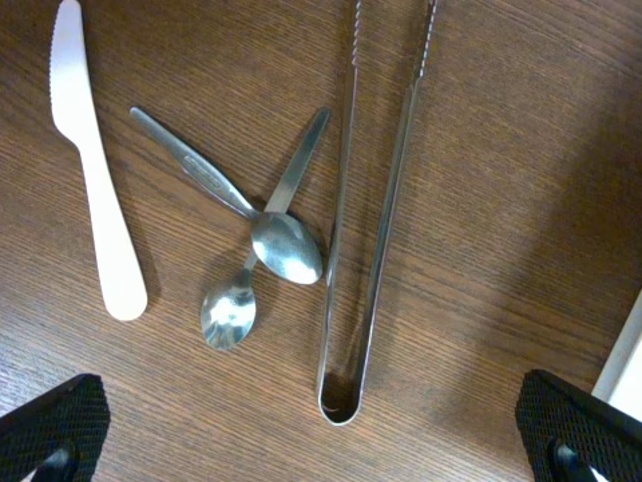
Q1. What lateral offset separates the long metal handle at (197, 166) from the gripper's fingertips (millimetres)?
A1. 62 millimeters to the left

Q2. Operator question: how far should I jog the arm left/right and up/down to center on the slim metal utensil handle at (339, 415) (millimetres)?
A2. 13 millimeters to the right and 112 millimeters down

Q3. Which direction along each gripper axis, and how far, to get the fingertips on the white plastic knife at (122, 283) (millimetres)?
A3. 99 millimeters to the left, 45 millimeters down and 121 millimeters forward

